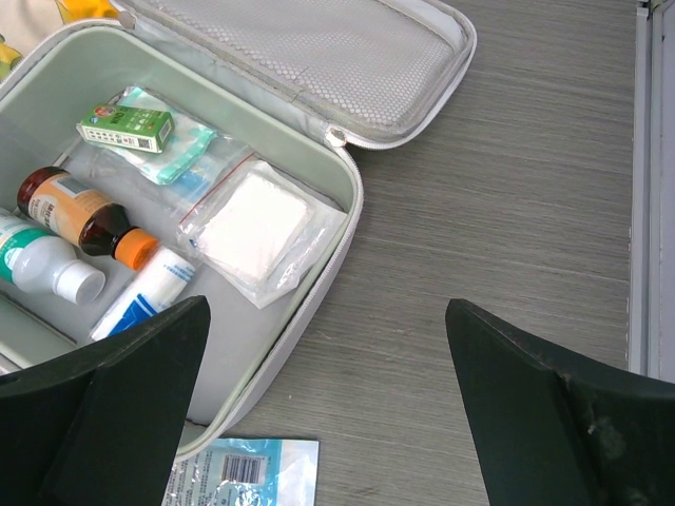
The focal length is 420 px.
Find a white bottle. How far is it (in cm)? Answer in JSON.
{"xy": [38, 260], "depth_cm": 28.9}
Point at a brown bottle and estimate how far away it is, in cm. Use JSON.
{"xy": [78, 213], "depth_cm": 29.4}
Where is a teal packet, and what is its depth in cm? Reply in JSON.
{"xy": [237, 471], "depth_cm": 29.3}
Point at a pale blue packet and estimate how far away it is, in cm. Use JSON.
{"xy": [191, 139], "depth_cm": 33.5}
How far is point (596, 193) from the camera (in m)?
0.358
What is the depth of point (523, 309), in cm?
33.4
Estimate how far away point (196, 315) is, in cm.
14.0
